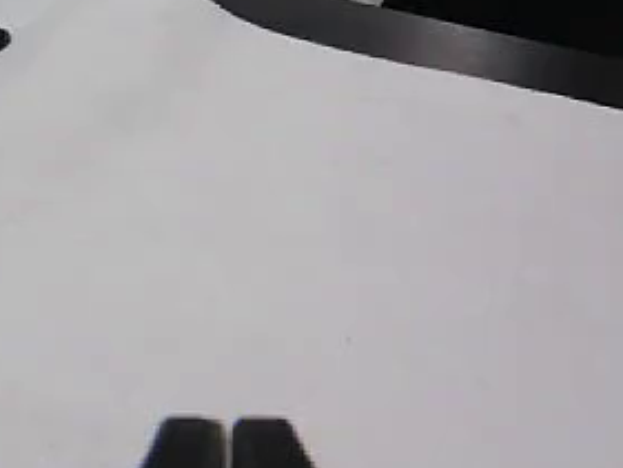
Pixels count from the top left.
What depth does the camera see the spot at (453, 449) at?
Around 13.4 in
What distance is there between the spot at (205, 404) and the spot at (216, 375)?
Around 0.5 in
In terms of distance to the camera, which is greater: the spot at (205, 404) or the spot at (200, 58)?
The spot at (200, 58)
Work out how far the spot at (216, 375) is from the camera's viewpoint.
Around 13.7 in
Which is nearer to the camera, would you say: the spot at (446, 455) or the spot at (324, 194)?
The spot at (446, 455)
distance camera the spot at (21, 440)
Around 12.4 in
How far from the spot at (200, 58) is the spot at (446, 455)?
Around 10.1 in
